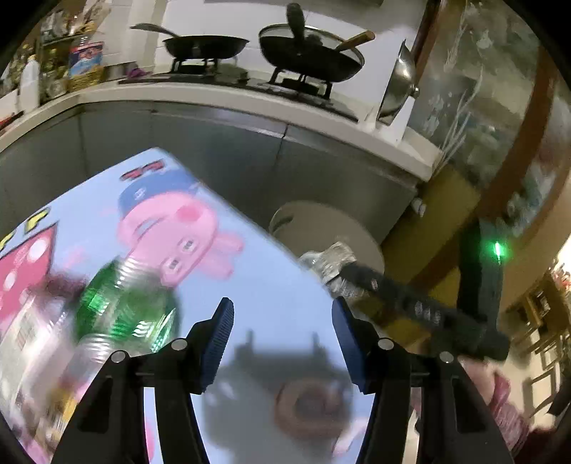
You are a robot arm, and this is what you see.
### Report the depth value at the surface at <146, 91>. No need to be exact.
38 centimetres

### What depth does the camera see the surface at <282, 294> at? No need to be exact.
24 centimetres

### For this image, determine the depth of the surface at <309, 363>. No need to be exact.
19 centimetres

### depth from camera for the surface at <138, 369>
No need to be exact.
6 centimetres

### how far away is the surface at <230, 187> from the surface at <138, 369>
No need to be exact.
55 centimetres

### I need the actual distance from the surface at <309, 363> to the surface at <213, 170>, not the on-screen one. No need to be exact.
51 centimetres

